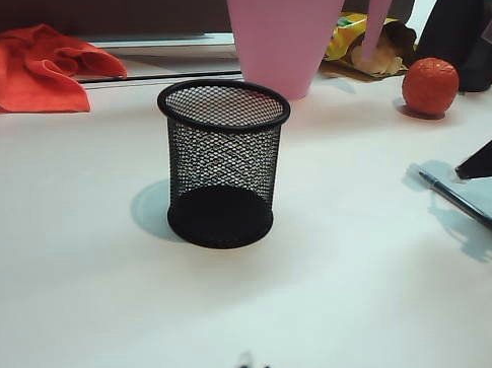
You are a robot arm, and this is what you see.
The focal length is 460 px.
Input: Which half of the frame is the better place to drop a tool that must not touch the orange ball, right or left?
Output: left
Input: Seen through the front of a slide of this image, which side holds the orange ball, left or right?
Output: right
